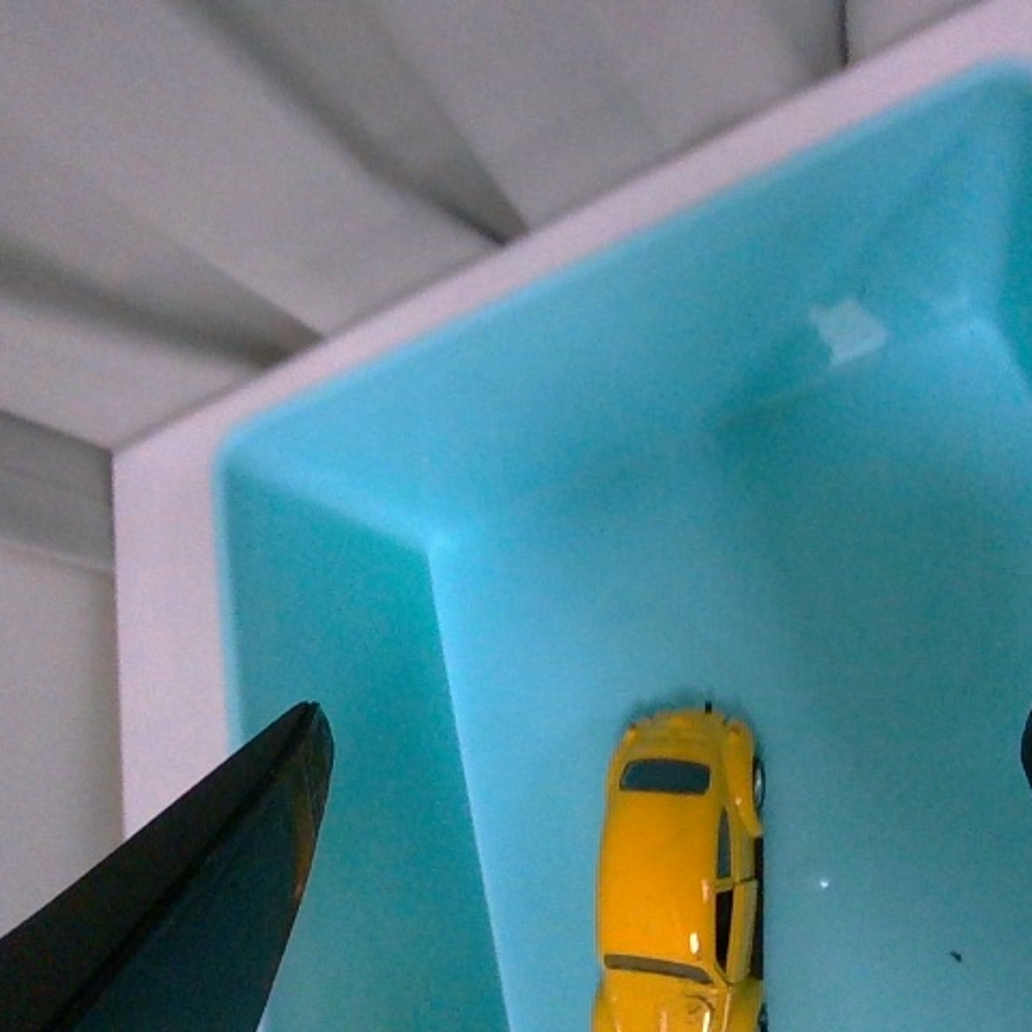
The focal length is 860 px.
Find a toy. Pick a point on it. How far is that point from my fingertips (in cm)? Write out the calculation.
Where the fingertips would meet: at (661, 709), depth: about 10.2 cm
Toy: at (678, 869), depth: about 23.2 cm
Ahead = object depth - fingertip depth = 23.2 - 10.2 = 13.0 cm
Right of the fingertips: about 1.6 cm
Down from the fingertips: about 7.1 cm
Straight-line distance = sqrt(ahead^2 + right^2 + down^2) = sqrt(13.0^2 + 1.6^2 + 7.1^2) = 14.9 cm
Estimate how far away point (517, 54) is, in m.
0.27
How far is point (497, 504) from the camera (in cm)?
32.9
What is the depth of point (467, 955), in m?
0.27
